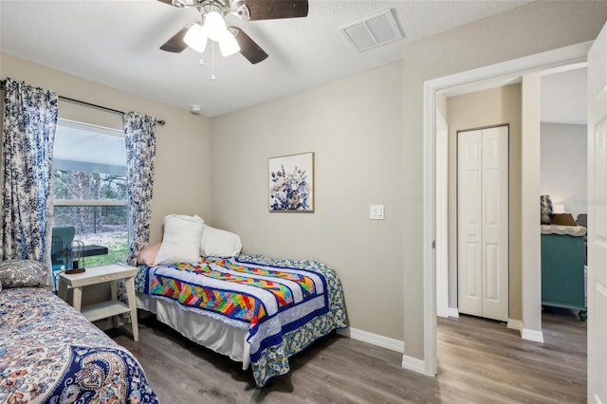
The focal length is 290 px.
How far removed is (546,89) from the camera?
3.35 metres

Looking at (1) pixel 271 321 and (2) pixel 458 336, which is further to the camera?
(2) pixel 458 336

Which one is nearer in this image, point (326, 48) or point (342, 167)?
point (326, 48)

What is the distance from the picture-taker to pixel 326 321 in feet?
8.14

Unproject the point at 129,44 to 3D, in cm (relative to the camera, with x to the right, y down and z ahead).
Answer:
(-131, -119, 216)

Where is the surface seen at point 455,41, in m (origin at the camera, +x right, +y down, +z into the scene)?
(1.05, -1.11, 1.97)

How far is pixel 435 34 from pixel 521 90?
1.45m

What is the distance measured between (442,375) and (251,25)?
277 cm

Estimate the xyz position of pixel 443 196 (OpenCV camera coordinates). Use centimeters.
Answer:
(158, -6, 325)

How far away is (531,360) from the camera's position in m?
2.24

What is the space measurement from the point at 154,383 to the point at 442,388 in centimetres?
196

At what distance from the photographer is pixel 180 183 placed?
3.57 meters

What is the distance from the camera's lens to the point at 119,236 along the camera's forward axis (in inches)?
122

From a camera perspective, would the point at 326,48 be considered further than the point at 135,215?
No

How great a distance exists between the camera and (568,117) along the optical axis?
4109 millimetres

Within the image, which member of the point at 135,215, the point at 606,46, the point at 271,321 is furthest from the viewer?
the point at 135,215

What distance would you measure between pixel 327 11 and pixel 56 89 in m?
2.50

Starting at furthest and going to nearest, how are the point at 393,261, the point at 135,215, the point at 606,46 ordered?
the point at 135,215 → the point at 393,261 → the point at 606,46

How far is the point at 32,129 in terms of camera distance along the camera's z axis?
7.80ft

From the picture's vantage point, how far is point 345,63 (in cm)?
246

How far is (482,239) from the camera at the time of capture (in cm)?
309

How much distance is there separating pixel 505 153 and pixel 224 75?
2.91 meters

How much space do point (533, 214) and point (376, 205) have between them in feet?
4.80
